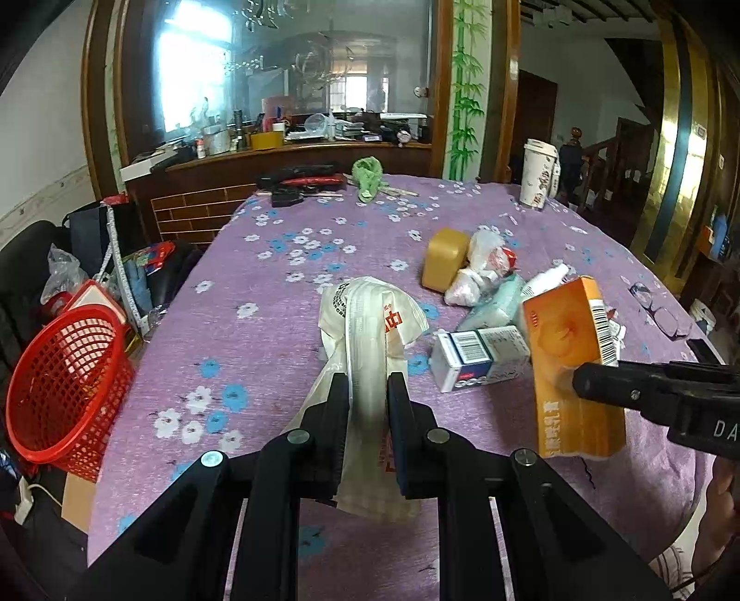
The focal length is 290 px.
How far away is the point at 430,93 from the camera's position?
765 millimetres

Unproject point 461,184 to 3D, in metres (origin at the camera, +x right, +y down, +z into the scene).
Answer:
(0.269, -0.358, 0.738)

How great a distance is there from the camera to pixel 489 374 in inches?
8.29

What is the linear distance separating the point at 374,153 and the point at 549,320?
2.747 ft

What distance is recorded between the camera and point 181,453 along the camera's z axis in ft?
0.51

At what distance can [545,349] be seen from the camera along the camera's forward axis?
0.458ft

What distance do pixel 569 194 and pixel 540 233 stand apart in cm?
295.9

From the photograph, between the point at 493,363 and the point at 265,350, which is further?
the point at 265,350

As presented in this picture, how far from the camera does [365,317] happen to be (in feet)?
0.42

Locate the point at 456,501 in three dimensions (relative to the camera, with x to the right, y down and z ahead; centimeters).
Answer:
(2.1, 4.6, 5.3)

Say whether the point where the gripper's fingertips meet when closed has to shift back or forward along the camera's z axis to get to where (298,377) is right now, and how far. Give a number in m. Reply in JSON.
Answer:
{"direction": "forward", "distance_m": 0.095}

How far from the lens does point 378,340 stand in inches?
4.81

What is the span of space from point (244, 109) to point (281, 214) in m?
0.71

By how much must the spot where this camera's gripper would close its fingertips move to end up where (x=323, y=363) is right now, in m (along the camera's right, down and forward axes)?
(-0.038, 0.013, 0.107)

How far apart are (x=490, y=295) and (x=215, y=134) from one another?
101.2 centimetres

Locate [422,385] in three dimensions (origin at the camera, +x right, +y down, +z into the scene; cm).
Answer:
(4.4, 6.4, 22.3)

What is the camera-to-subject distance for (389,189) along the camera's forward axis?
63.8cm

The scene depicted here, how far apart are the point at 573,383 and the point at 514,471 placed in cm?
8.5

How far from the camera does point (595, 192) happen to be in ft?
8.01

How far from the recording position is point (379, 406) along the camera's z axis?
11.2 cm

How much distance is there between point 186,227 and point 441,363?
43.72 inches

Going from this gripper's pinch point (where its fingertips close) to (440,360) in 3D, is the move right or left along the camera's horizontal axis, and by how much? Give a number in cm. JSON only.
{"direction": "right", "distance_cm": 5.6}

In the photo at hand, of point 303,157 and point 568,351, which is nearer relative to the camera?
point 568,351

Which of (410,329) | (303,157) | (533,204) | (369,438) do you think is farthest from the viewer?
(303,157)

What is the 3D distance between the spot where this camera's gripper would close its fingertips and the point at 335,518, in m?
0.10

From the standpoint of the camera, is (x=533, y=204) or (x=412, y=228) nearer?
(x=412, y=228)

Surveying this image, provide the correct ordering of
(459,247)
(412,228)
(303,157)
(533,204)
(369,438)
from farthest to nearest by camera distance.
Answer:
(303,157) → (533,204) → (412,228) → (459,247) → (369,438)
